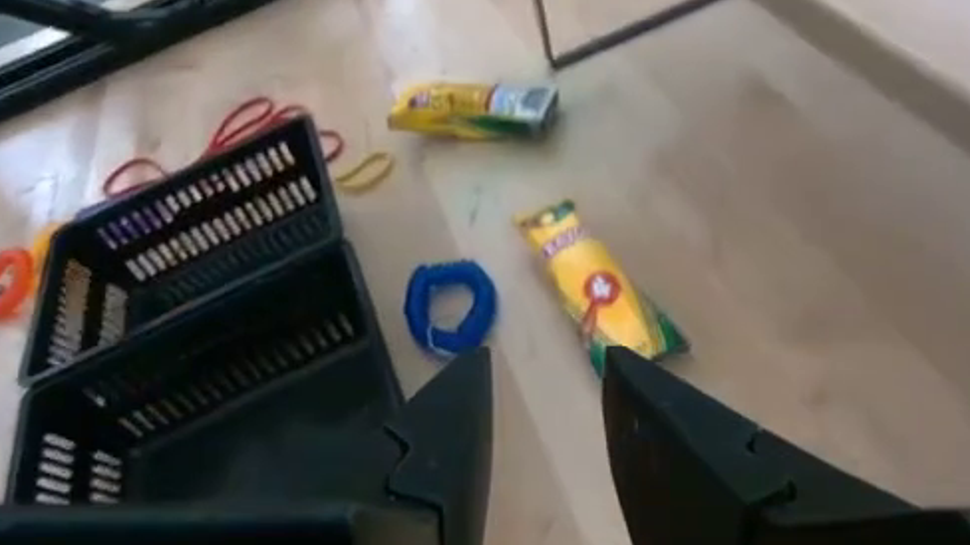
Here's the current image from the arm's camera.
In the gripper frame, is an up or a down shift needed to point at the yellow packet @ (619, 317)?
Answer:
To aim directly at the yellow packet @ (619, 317), the end effector must shift, in its own frame, down.
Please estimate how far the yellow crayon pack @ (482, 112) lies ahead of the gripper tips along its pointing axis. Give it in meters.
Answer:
Looking down the gripper's axis, the fingertips are behind the yellow crayon pack @ (482, 112) by 0.272 m.
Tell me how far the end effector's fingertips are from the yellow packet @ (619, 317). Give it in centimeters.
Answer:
The distance separating the yellow packet @ (619, 317) from the fingertips is 15.2 cm.
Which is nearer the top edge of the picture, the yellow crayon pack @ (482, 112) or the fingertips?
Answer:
The yellow crayon pack @ (482, 112) is nearer the top of the picture than the fingertips.
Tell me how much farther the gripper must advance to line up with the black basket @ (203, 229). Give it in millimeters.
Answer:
In the pointing direction, the distance still to close between the jaws and the black basket @ (203, 229) is 257 mm.
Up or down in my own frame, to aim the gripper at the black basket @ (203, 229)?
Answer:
In the gripper's own frame, the vertical direction toward the black basket @ (203, 229) is down.
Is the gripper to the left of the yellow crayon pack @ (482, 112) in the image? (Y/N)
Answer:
N.
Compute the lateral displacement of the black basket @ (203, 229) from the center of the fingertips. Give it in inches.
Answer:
The lateral offset of the black basket @ (203, 229) from the gripper fingertips is 6.8 in left.
